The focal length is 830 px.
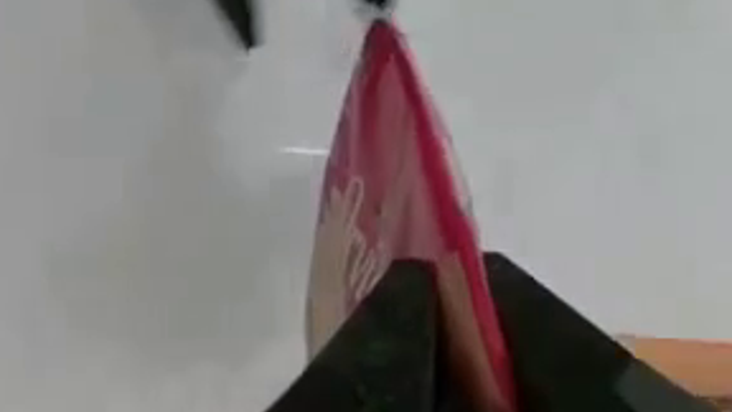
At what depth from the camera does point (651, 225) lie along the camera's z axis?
13.79 inches

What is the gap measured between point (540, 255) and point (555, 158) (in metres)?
0.051

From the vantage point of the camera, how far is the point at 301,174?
329 millimetres

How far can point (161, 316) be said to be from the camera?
0.934 ft

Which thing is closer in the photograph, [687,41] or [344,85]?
[344,85]

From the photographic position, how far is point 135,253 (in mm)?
296

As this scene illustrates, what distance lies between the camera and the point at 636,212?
1.158ft

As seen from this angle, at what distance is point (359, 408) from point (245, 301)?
232 millimetres

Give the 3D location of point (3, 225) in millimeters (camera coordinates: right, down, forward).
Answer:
(-129, 7, 291)

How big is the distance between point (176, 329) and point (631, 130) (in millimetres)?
224

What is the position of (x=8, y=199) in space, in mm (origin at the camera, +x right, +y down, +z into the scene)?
(-130, -3, 297)

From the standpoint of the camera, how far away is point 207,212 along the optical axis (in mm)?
311

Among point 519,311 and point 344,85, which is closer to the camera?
point 519,311

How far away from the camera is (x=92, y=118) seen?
324mm

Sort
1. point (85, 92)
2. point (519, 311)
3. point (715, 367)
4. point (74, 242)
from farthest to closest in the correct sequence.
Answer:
point (85, 92) > point (74, 242) > point (715, 367) > point (519, 311)

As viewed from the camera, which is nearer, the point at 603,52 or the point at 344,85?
the point at 344,85

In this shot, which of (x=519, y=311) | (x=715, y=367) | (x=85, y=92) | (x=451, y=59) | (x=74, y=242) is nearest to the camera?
(x=519, y=311)

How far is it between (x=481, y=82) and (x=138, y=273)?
0.178 m

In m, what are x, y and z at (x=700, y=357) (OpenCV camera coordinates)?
(0.096, 0.043, 0.239)

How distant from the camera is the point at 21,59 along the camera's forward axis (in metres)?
0.333

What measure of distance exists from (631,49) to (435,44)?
0.340 ft

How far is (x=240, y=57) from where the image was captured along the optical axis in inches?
14.06
